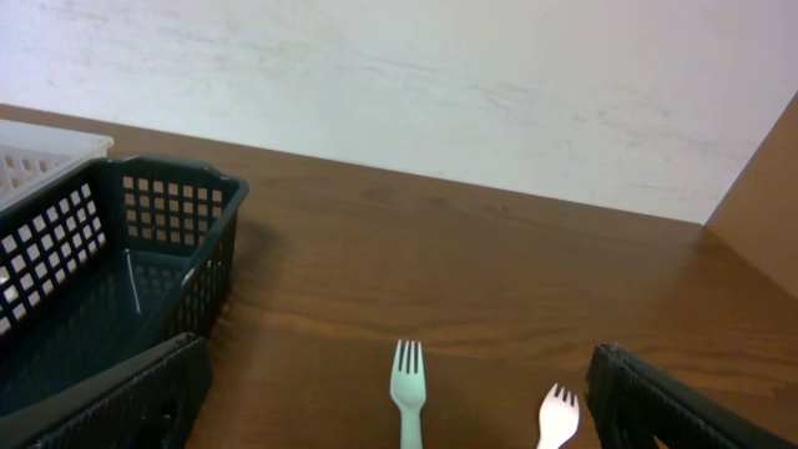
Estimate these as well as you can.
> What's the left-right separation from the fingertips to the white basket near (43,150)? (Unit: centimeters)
29.7 to the left
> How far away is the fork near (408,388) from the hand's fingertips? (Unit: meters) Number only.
0.210
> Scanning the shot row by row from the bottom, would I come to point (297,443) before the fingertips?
yes
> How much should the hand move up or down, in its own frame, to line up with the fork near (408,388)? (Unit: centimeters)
15.6 down
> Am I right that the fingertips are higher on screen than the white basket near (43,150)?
no
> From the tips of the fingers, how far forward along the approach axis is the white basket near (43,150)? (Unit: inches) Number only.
10.1
